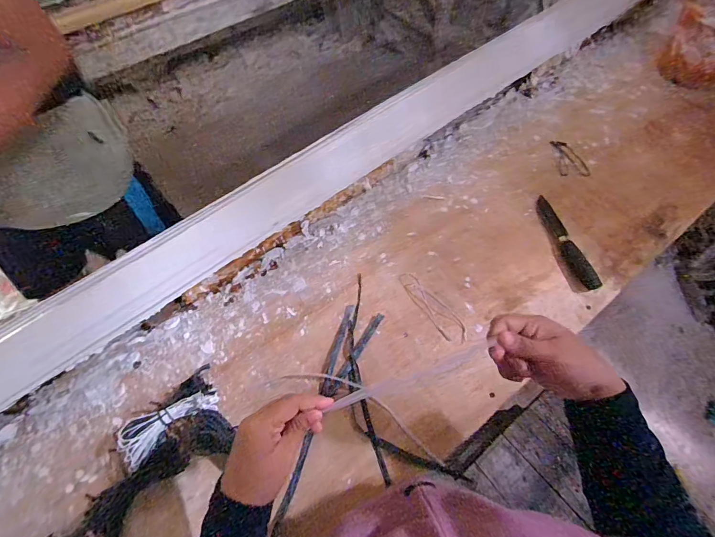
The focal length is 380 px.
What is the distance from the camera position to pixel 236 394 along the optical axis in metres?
0.574

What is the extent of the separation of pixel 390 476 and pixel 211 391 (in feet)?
0.929

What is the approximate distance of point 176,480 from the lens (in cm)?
51.4

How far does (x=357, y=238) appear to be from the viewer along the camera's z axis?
2.327ft

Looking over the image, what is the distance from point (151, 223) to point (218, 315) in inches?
16.04

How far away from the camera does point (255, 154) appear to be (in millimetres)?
2243

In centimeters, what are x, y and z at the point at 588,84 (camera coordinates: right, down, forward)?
(54.7, -43.6, 89.2)

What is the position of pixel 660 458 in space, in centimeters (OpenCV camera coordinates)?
(28.6, 17.9, 35.5)

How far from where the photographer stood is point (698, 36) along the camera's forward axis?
77.7cm

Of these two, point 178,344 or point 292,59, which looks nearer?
point 178,344

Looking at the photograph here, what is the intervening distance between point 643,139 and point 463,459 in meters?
0.786

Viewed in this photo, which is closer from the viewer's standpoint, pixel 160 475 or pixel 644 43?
pixel 160 475

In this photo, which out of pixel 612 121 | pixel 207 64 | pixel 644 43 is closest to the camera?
pixel 612 121

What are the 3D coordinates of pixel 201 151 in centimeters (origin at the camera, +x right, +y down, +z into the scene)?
(-86.9, -65.3, 209.2)

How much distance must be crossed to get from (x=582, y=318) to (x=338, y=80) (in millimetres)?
2000

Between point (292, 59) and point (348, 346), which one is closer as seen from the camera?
point (348, 346)

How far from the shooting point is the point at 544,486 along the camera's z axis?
2.396 feet

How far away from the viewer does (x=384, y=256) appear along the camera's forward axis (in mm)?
689

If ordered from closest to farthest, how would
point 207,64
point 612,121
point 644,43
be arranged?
point 612,121
point 644,43
point 207,64

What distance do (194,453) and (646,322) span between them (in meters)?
1.538

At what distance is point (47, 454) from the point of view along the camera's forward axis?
53.8cm

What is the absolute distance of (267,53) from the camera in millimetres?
2080

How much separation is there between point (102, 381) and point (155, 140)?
1.688 metres
